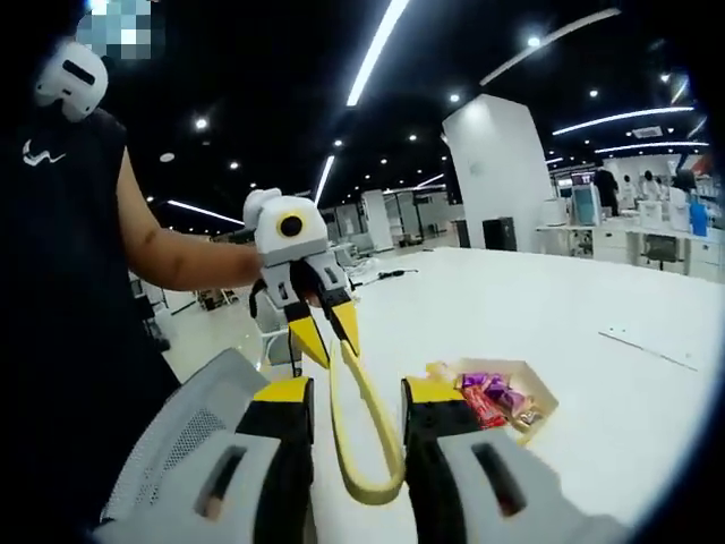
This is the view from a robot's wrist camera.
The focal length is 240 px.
more remote of the container at (x=515, y=381) and pixel (x=509, y=159) - Pixel (x=509, y=159).
depth reading for the food at (x=486, y=396) - 10.0 inches.
pixel (x=529, y=328) range from camera - 16.7 inches.
estimated 3D distance, the food at (x=486, y=396) to the container at (x=515, y=381) - 3.0 inches.
d(pixel (x=244, y=271), pixel (x=487, y=204)) - 127.4 inches.
measured depth of pixel (x=244, y=271) - 13.9 inches.
farther from lens, pixel (x=460, y=160) or pixel (x=431, y=226) - Pixel (x=431, y=226).
lens-to-pixel (x=510, y=257) distance - 41.9 inches.
